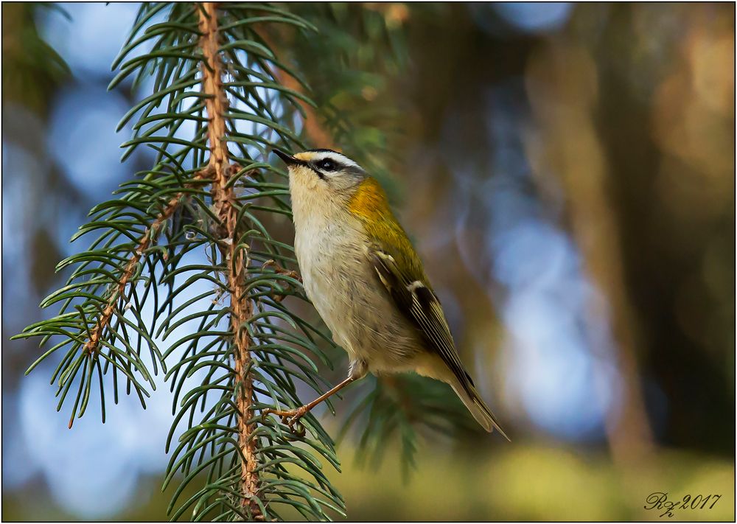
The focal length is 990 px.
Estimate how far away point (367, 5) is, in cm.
23.9
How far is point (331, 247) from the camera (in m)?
0.228
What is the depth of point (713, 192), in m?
0.310
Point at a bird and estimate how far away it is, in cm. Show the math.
Pixel: (368, 281)
Edges: (300, 153), (508, 438)
Size in pixels = sqrt((508 - 300)^2 + (438 - 153)^2) = 353 px
True size ≈ 8.4 cm
Distance = focal length * true size / size in pixels = 990 * 8.4 / 353 = 23.6 cm
